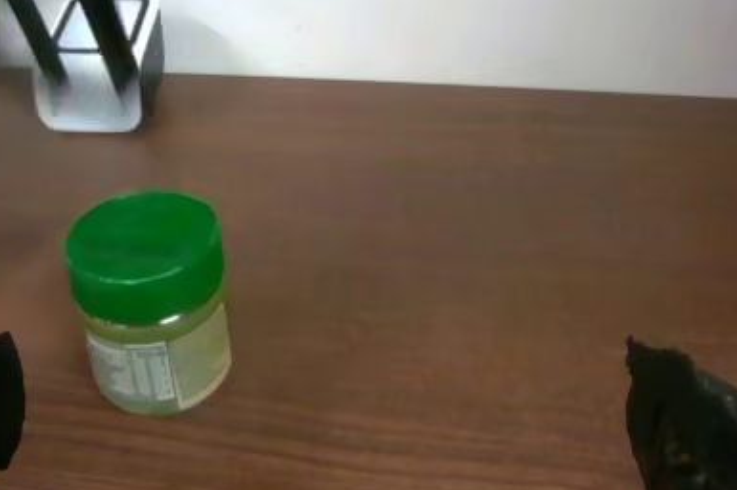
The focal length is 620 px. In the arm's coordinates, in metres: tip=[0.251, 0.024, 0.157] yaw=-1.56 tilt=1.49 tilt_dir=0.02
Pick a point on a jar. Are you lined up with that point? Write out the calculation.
Jar: pixel (148, 303)
Going straight down, the gripper lands: below the image
Gap right in the image: about -0.066 m
Gap up in the image: about 0.121 m
Image right, in the arm's axes = (cos(yaw), sin(yaw)) = (cos(-1.56), sin(-1.56)) = (0.011, -1.000)
Image up, in the arm's axes = (-sin(yaw), cos(yaw)) = (1.000, 0.011)
Move = gap right * image right + gap up * image up = -0.066 * (0.011, -1.000) + 0.121 * (1.000, 0.011) = (0.120, 0.067) m
Target = tip + move = (0.251, 0.024) + (0.120, 0.067) = (0.371, 0.091) m
Distance to move = sqrt(0.120^2 + 0.067^2) = 0.137 m
Lined up (within 0.02 m)? 0.137 >= 0.02, so no
